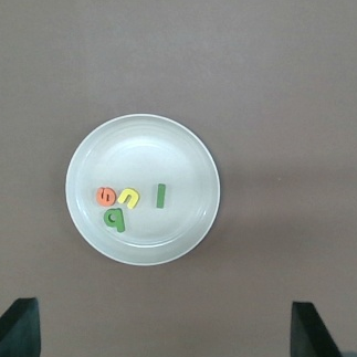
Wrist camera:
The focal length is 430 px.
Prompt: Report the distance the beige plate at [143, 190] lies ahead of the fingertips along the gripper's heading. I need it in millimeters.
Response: It's 401 mm.

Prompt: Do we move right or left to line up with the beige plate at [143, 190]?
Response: I'm going with left.

